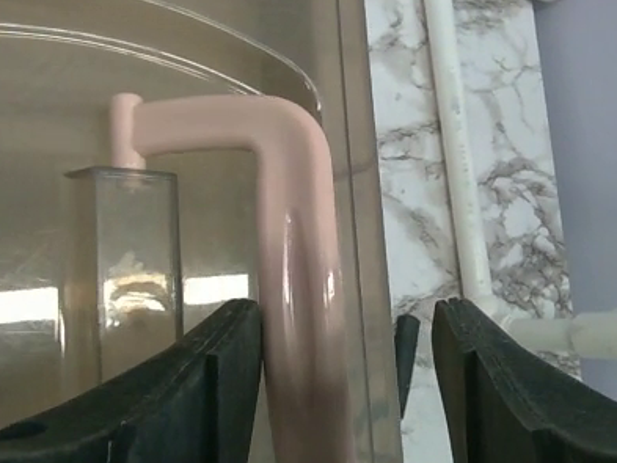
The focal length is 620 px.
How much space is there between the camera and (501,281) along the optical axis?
572 mm

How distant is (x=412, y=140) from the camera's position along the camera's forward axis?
21.06 inches

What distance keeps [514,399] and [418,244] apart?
0.443 metres

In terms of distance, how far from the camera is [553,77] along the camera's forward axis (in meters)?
0.676

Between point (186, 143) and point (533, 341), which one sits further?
point (533, 341)

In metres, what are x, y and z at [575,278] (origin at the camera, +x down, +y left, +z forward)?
(0.052, -0.292, 0.648)

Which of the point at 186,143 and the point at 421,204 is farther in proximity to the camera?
the point at 421,204

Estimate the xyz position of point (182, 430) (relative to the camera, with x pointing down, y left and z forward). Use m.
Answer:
(0.028, 0.018, 0.089)

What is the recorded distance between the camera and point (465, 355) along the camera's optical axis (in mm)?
105

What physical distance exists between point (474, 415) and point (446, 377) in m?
0.034

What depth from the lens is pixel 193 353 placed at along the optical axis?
108 mm

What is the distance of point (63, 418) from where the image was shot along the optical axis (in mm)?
83

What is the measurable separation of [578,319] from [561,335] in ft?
0.059

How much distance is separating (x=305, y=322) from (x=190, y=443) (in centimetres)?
5.6

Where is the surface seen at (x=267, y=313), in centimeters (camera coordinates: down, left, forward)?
(1.9, 0.9, 14.8)

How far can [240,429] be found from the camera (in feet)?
0.409

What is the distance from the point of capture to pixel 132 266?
0.177 meters

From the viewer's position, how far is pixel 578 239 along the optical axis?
0.645 m

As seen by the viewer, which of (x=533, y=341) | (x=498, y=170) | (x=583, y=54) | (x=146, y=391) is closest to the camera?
(x=146, y=391)

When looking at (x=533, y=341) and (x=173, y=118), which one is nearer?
(x=173, y=118)

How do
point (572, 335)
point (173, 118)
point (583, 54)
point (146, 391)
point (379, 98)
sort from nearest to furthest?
point (146, 391), point (173, 118), point (572, 335), point (379, 98), point (583, 54)

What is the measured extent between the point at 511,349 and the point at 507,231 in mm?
511

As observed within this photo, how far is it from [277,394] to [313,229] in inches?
1.56
